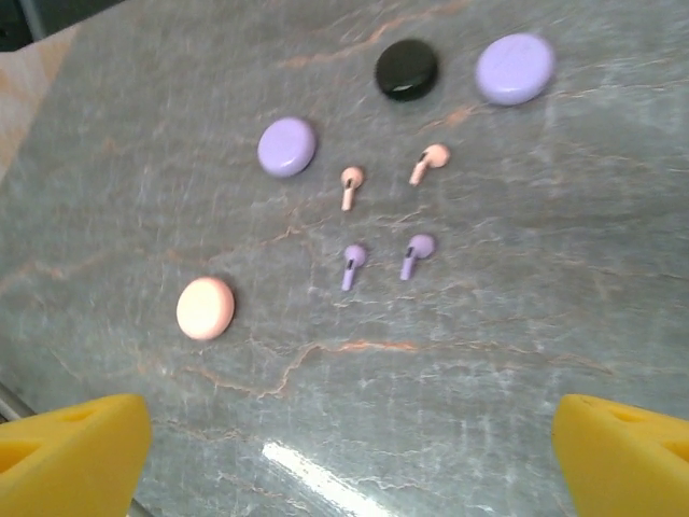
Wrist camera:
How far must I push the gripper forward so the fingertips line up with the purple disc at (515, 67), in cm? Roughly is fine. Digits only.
23
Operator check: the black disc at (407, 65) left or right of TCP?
right
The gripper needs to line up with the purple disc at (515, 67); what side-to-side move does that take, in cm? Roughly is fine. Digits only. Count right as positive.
11
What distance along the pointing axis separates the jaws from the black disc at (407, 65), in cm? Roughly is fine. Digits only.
27
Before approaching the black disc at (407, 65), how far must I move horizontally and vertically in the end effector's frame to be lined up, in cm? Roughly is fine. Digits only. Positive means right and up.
(4, 6)
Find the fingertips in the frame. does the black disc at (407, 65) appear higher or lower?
higher
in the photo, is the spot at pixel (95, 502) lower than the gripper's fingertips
yes
